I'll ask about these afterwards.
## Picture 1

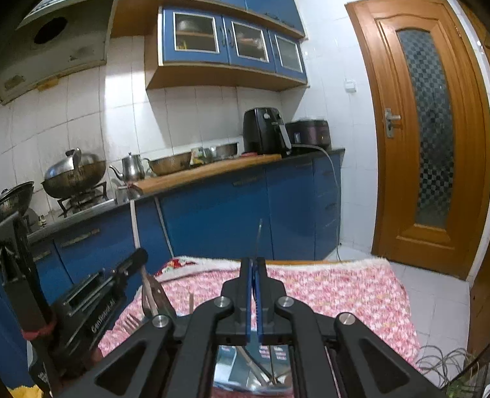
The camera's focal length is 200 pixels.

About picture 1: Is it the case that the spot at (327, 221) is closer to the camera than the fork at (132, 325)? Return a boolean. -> False
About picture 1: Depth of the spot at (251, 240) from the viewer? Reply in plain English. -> The range from the camera to the spot at (251, 240) is 86.3cm.
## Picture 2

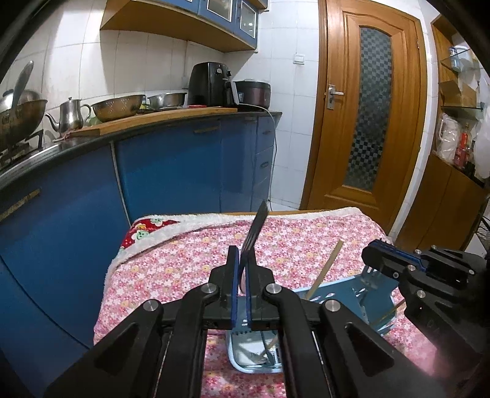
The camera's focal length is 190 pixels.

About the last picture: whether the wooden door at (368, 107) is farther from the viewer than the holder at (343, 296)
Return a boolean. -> True
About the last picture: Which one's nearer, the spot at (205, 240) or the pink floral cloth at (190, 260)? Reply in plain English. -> Checking the spot at (205, 240) against the pink floral cloth at (190, 260), the one with less depth is the pink floral cloth at (190, 260).
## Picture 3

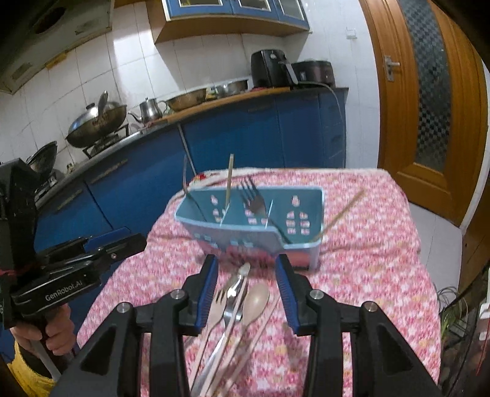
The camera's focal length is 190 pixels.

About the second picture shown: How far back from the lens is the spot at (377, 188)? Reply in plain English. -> The spot at (377, 188) lies at roughly 118.7cm from the camera.
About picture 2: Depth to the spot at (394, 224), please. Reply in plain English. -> The spot at (394, 224) appears at a camera distance of 121.2cm.
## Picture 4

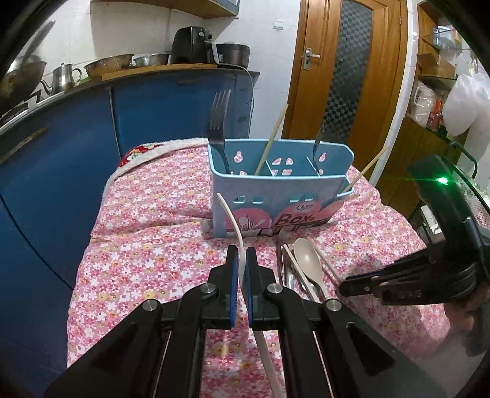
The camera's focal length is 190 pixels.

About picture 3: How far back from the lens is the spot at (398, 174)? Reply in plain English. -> The estimated depth of the spot at (398, 174) from the camera is 102.0cm.
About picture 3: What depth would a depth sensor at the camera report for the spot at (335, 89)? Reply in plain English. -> From where the picture was taken, the spot at (335, 89) is about 98.0cm away.
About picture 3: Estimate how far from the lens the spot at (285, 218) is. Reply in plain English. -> The spot at (285, 218) is at a depth of 26.9cm.
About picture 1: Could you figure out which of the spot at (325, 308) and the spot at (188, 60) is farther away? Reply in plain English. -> Of the two, the spot at (325, 308) and the spot at (188, 60), the farther is the spot at (188, 60).
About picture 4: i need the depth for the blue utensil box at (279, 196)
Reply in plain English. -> Along the camera's viewing axis, the blue utensil box at (279, 196) is 18.9cm out.
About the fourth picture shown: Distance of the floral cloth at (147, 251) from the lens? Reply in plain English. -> Relative to the camera, the floral cloth at (147, 251) sits at a depth of 20.0cm.
